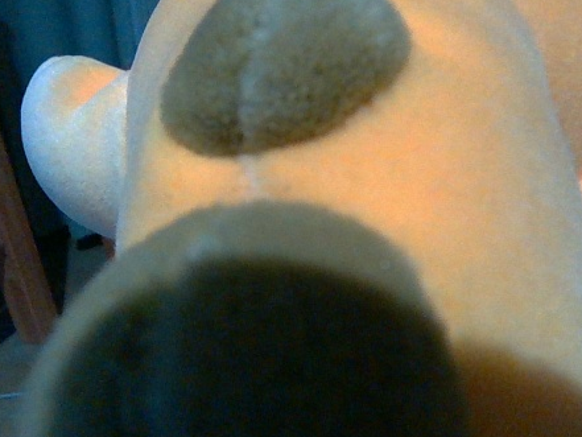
the depth at the point at (272, 74)? (Unit: centimetres) Number only.

7.2

For this image, determine the depth of the point at (155, 279). (Unit: centimetres) Number only.

7.6

I want to know how far the point at (190, 310) is from the camera. (Unit: centimetres) Number only.

7.2

Could you tell me how far apart the point at (366, 262) and the point at (504, 376) really are? (Unit: centimetres) Number only.

2.6

Estimate how far the point at (272, 74) lies from the point at (399, 264) in the physical scene. (Unit: centimetres) Number only.

3.2

